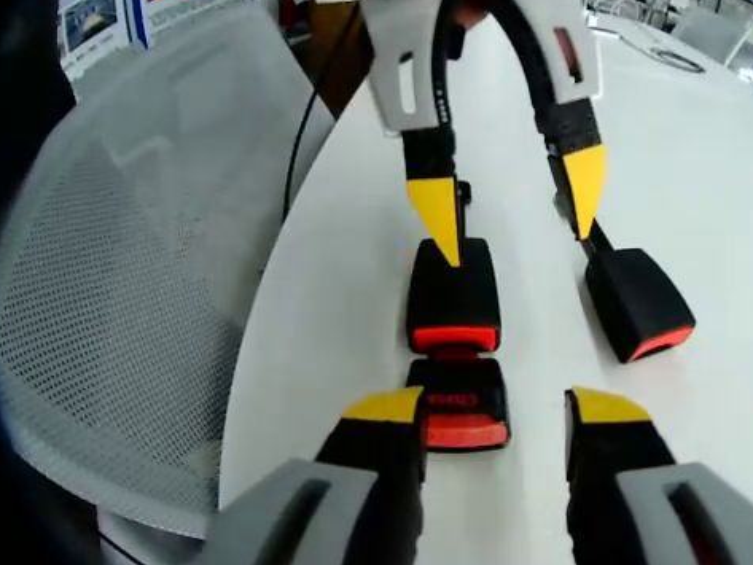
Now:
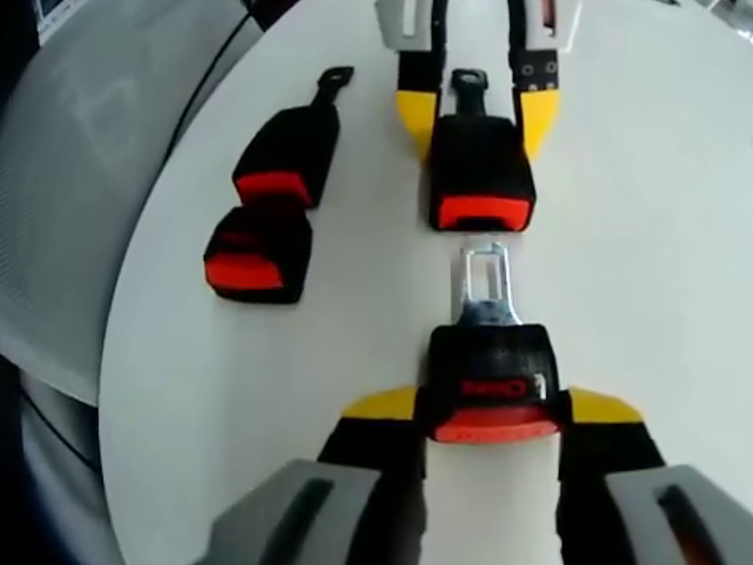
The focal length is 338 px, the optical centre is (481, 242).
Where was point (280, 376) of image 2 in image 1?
[494, 511]
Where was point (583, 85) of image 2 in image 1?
[671, 195]
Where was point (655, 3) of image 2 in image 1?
[682, 73]
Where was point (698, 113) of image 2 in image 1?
out of view
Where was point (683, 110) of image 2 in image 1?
[745, 206]
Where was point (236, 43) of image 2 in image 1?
[310, 131]
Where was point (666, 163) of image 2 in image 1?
[745, 266]
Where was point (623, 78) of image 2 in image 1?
[696, 181]
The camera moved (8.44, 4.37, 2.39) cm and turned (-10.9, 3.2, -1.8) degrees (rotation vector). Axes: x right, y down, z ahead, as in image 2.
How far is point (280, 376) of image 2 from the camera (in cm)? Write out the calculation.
In image 1: (494, 511)
Lens distortion: too large to triangulate
Estimated depth ≈ 12.3 cm
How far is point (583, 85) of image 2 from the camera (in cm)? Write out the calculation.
In image 1: (671, 195)
Lens distortion: too large to triangulate
Estimated depth ≈ 26.9 cm
